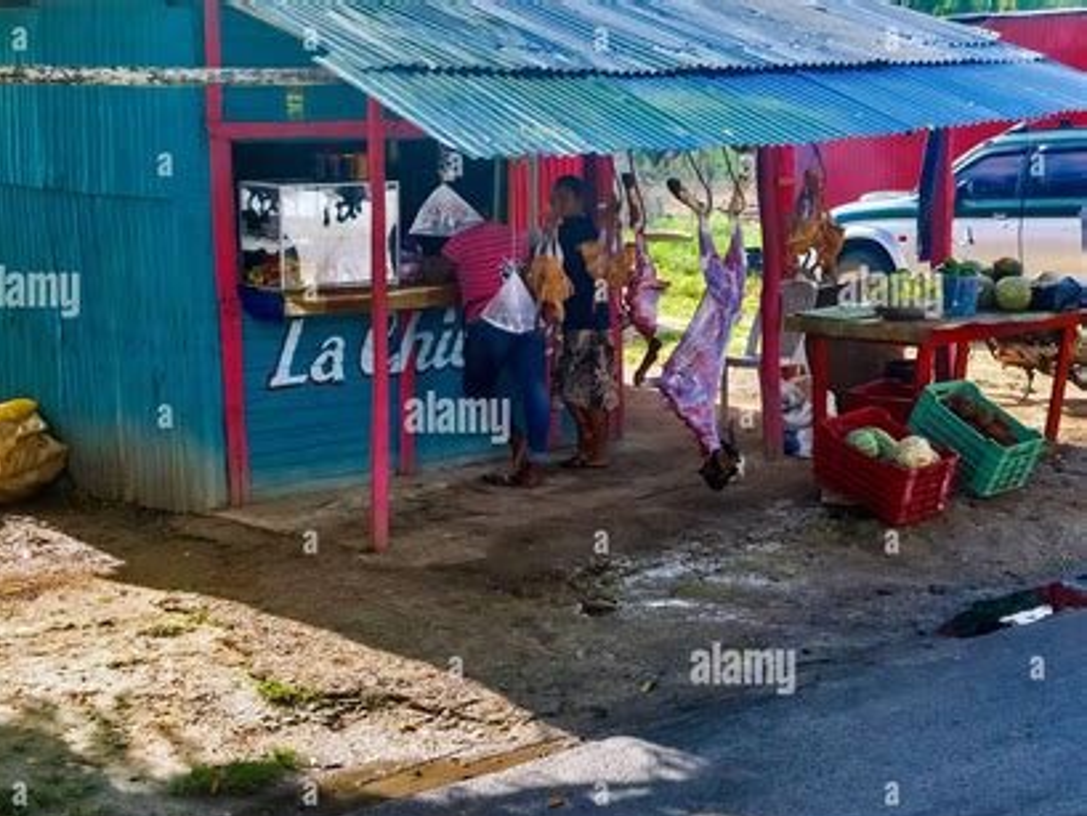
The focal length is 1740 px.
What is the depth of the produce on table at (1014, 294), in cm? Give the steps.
Edge pixels: (992, 294), (1032, 294)
Real size ≈ 27.4 cm
Size in the image = 1032 − 992 = 40 px
Distance = focal length × real size ÷ size in the image = 1740 × 27.4 ÷ 40 = 1191.9 cm
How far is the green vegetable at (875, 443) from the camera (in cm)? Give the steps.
Edge pixels: (850, 430), (895, 457)
Real size ≈ 31.8 cm
Size in the image = √((895 − 850)² + (457 − 430)²) = 52 px
Distance = focal length × real size ÷ size in the image = 1740 × 31.8 ÷ 52 = 1064.1 cm
